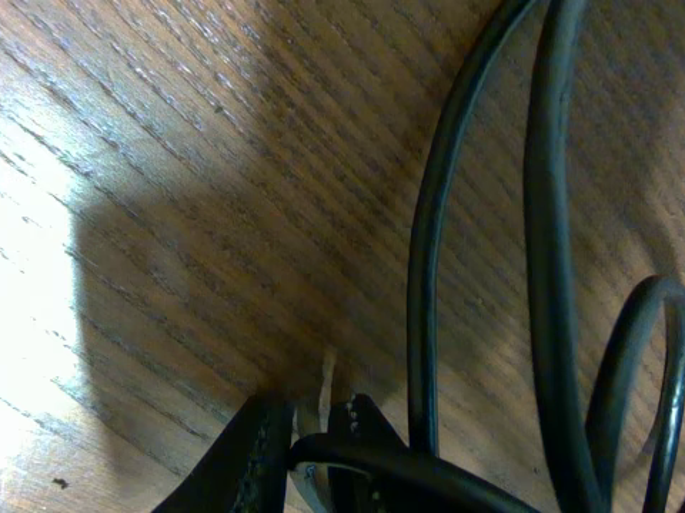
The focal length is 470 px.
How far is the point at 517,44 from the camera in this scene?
3.31 inches

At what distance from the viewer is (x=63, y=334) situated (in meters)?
0.08

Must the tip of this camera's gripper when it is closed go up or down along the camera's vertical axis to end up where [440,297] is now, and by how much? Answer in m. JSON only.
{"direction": "up", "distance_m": 0.025}

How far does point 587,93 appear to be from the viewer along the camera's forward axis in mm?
91

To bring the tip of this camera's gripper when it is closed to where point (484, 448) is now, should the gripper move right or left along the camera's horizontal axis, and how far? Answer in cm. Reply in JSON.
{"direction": "right", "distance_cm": 4.3}

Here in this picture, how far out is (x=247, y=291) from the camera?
0.280 feet

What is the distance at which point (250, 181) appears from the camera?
0.08 meters

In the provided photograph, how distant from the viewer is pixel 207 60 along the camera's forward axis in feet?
0.23

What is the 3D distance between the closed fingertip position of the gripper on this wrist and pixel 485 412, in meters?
0.05

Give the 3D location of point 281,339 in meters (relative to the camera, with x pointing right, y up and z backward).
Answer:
(-0.012, -0.016, -0.091)

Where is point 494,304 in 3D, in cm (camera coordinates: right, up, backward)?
(3.2, -1.0, -10.2)

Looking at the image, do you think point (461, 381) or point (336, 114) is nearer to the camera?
point (336, 114)

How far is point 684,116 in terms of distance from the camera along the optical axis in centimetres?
9.9

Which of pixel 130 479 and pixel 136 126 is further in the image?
pixel 130 479

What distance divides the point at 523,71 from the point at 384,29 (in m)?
0.03

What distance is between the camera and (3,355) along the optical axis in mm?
77

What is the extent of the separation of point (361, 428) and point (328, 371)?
0.02 metres

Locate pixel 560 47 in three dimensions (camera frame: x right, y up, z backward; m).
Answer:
(0.037, 0.036, -0.082)

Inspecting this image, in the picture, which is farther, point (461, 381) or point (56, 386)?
point (461, 381)

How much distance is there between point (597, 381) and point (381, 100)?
3.39 inches

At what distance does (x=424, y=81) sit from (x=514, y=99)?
1.8 centimetres

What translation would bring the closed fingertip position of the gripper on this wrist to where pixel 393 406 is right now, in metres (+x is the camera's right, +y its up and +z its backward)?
(0.019, 0.000, -0.009)

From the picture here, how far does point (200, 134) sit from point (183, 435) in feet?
0.20

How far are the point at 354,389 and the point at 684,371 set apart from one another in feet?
0.28

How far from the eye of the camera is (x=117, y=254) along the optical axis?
77 mm
